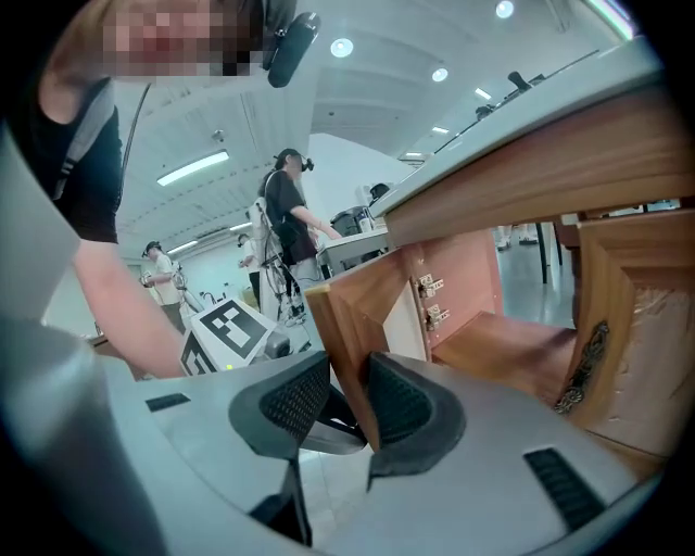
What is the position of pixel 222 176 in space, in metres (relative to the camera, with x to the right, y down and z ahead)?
(-2.437, -1.894, 2.442)

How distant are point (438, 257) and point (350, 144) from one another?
4698 mm

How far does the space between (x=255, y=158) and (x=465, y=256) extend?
3.554 meters

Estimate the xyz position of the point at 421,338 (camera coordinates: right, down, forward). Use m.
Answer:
(0.155, 0.135, 0.312)

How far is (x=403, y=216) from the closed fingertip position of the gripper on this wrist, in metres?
0.249

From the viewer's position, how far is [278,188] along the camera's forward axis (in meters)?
0.909

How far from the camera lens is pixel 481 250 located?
41.2 cm

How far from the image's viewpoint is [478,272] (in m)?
0.405

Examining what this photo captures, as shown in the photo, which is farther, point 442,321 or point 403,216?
point 442,321

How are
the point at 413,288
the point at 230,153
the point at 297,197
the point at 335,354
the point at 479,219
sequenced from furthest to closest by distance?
the point at 230,153
the point at 297,197
the point at 413,288
the point at 479,219
the point at 335,354

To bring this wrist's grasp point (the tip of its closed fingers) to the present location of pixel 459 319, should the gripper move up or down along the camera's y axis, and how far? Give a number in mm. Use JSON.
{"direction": "down", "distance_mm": 70}

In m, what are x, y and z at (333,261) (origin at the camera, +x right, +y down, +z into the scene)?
(-0.072, -0.067, 0.860)

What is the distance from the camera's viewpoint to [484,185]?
128 millimetres

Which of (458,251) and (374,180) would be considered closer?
(458,251)

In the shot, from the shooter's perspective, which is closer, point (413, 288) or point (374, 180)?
point (413, 288)

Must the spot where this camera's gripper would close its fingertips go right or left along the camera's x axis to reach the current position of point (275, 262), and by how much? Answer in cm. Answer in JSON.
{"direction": "left", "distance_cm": 45.0}

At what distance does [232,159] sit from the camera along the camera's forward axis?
2.178m

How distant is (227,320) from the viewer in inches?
5.15

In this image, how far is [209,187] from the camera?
2506 millimetres

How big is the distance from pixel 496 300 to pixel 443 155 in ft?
1.786

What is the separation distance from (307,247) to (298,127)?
2.332 meters

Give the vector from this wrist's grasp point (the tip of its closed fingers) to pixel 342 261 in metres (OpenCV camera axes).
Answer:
(-0.020, -0.121, 0.770)

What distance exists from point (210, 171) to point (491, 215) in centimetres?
378.1

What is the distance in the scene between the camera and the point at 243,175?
271.4cm

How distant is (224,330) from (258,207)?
1.034 m

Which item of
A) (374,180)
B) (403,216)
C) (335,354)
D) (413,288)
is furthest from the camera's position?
(374,180)

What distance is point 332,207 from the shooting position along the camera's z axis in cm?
318.7
